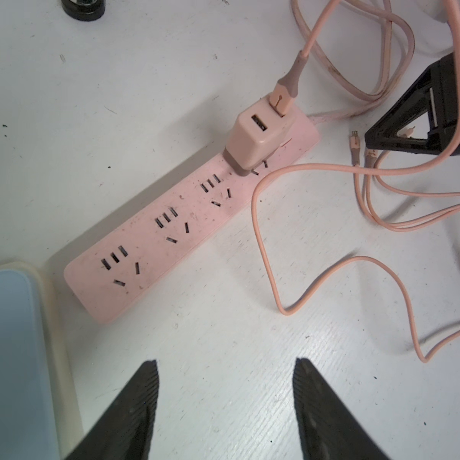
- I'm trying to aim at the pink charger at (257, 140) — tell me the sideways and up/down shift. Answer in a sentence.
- Move the gripper 1.9 centimeters to the right and 6.0 centimeters up.
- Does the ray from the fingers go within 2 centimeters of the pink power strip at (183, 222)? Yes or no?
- No.
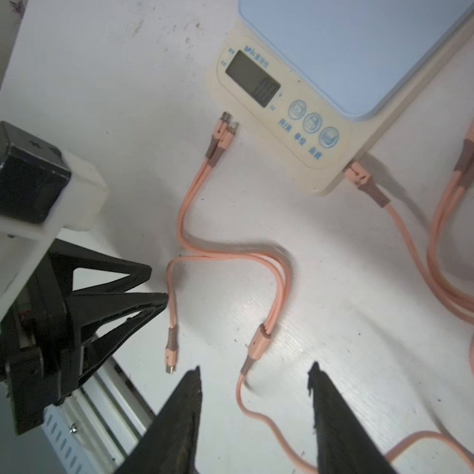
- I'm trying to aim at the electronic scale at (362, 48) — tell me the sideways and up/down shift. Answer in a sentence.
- Move the gripper 6.2 centimeters to the right and 10.9 centimeters up.
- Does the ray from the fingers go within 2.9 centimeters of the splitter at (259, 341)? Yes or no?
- No.
